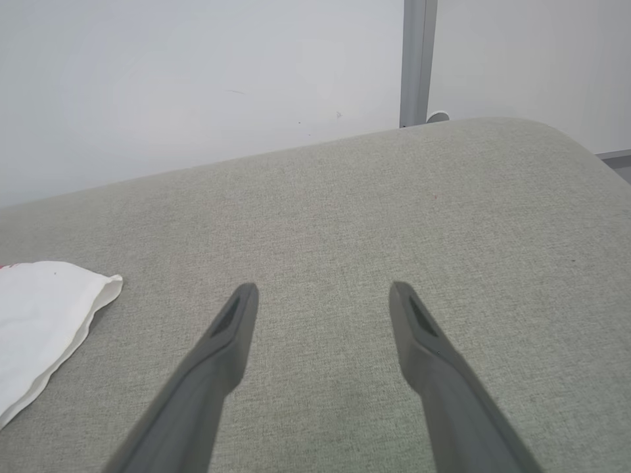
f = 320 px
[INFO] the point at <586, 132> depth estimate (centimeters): 66.4
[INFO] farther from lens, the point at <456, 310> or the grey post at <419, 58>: grey post at <419, 58>
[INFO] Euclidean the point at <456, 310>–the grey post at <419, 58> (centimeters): 46.6
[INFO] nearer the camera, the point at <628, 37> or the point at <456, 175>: point at <456, 175>
